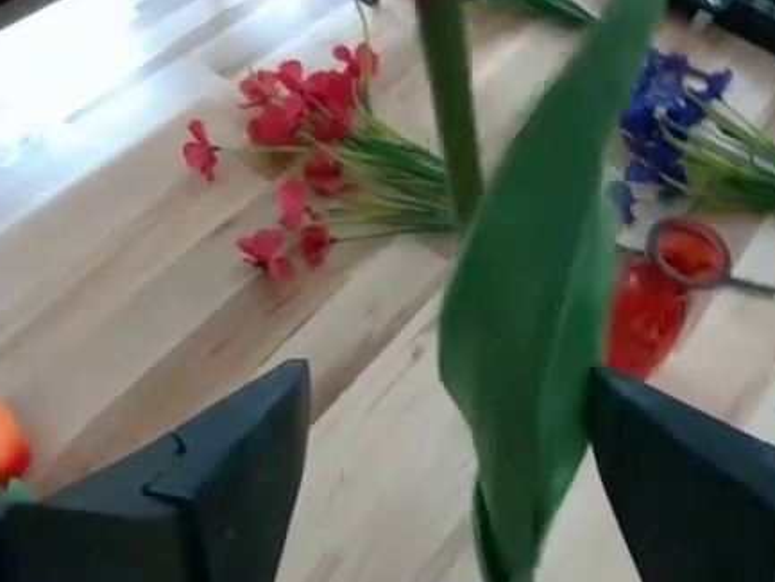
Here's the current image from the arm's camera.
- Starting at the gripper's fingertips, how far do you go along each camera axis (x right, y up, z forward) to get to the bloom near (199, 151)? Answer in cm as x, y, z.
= (-13.8, 10.7, 25.0)
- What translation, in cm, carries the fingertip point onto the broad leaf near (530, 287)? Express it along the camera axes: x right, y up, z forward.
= (1.0, 2.0, -1.6)
